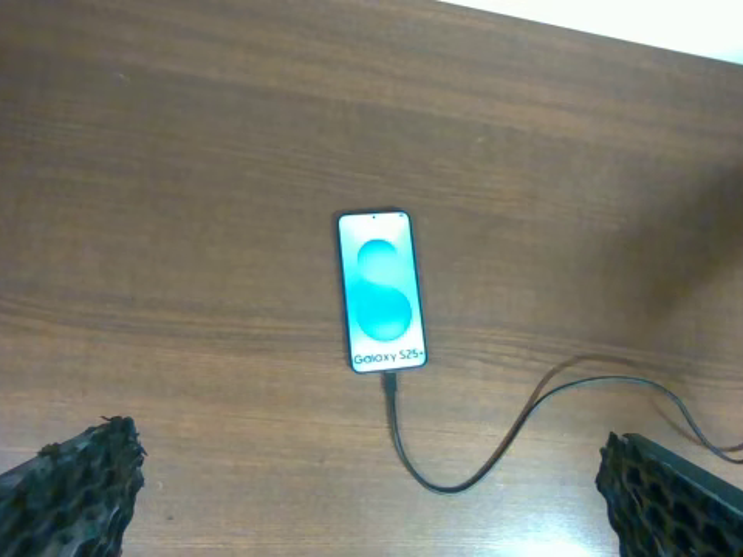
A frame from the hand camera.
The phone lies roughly 401 mm from the fingertips.
